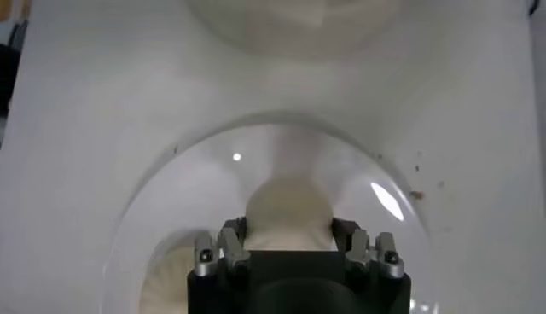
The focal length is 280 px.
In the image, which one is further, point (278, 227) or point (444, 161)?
point (444, 161)

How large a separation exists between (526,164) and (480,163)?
0.182ft

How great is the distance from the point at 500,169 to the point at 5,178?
0.533m

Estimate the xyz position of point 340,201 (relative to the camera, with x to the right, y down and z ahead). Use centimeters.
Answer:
(6.8, 4.3, 29.7)

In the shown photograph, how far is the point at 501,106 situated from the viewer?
332 millimetres

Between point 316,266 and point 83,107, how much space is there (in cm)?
29.8

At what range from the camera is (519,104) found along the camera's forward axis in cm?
33.4

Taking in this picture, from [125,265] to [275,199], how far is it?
15.7 cm

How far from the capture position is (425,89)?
330 mm

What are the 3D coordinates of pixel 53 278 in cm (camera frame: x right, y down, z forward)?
(-21.8, 11.6, 27.5)

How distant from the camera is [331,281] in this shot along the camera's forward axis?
143 millimetres

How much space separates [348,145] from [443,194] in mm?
125

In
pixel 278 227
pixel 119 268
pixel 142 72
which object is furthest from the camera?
pixel 142 72

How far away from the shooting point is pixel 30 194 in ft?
0.937

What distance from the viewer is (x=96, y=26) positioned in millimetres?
320

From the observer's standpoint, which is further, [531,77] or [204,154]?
[531,77]

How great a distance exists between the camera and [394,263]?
0.154 meters

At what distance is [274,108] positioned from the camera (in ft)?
1.038

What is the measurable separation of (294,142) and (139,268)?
193 mm

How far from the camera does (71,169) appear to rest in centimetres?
29.3

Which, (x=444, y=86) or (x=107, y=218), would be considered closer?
(x=107, y=218)

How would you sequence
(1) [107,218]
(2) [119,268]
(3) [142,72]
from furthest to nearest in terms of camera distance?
(3) [142,72]
(1) [107,218]
(2) [119,268]

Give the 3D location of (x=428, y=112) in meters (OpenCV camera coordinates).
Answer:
(0.177, -0.056, 0.326)
